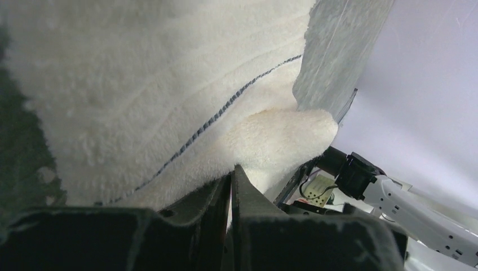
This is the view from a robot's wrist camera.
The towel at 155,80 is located 7.5cm from the end effector's fingertips.
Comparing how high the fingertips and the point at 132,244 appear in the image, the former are higher.
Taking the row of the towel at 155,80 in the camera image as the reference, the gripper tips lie below it.
